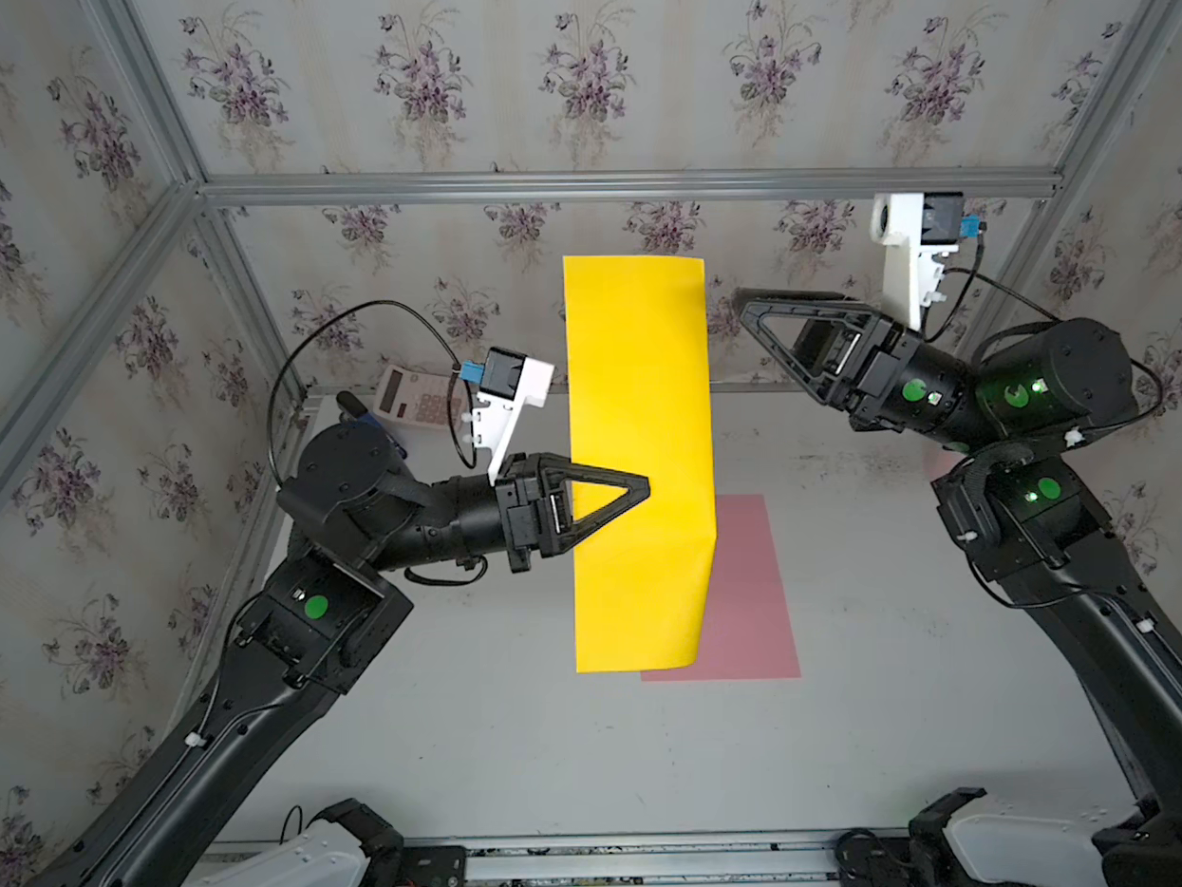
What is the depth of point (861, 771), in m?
0.83
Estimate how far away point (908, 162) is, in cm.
97.7
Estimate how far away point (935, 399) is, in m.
0.45
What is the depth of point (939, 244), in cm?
42.9
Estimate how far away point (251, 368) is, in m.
1.14
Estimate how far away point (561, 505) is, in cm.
48.4
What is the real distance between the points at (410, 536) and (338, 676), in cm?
9.9
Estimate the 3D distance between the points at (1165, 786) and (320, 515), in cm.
52.6
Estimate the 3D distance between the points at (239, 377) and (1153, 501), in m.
1.30
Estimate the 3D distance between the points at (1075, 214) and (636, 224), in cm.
62.0
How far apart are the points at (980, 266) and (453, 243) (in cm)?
80.7
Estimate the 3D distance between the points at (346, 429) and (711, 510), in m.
0.26
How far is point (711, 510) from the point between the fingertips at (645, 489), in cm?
5.3
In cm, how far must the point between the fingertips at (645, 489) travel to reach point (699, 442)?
5.4
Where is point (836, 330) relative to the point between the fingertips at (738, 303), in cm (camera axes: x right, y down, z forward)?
5.8, 2.1, -2.2
